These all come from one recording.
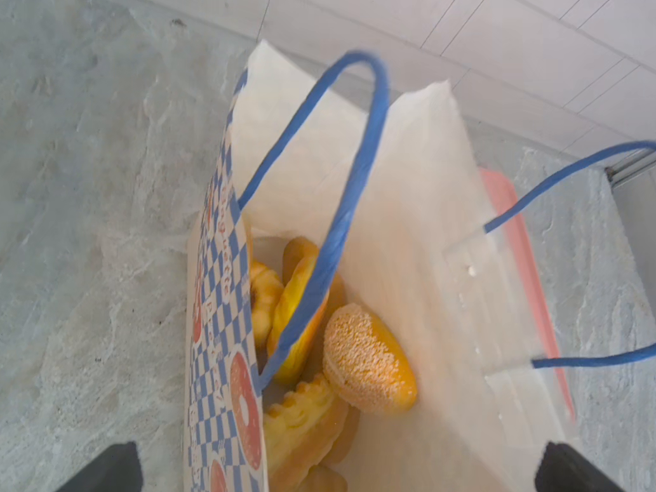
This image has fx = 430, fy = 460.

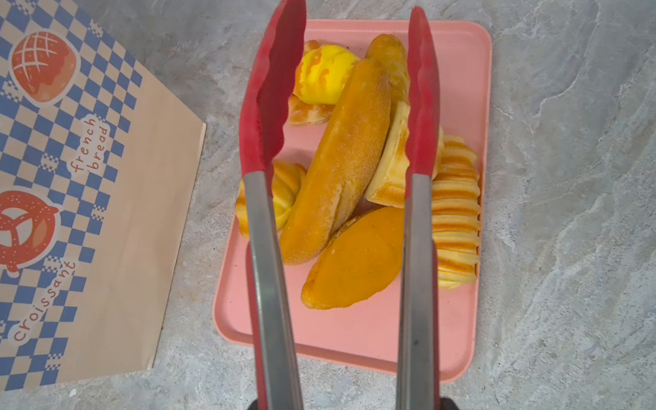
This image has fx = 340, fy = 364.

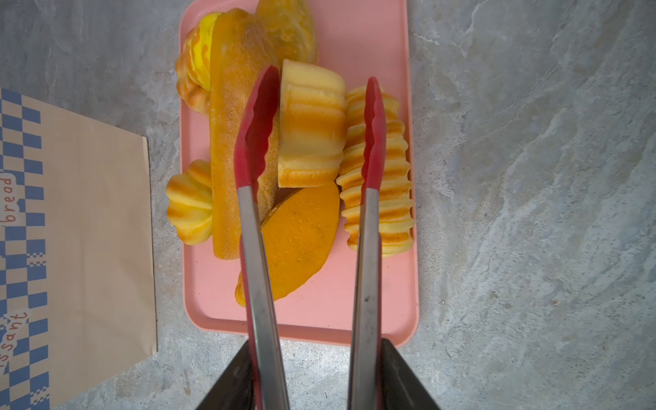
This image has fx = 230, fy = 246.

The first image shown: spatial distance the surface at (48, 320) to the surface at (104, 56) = 11 inches
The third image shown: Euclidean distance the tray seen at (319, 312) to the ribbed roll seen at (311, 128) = 7 inches
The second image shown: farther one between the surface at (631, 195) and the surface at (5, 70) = the surface at (631, 195)
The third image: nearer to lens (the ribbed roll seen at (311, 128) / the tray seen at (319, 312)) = the ribbed roll
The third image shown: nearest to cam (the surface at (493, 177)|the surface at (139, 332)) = the surface at (493, 177)
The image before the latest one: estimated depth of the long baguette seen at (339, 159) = 12 inches
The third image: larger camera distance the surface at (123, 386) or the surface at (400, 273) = the surface at (123, 386)
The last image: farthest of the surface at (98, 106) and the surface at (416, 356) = the surface at (98, 106)
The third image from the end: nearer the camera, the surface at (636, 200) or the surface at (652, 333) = the surface at (652, 333)
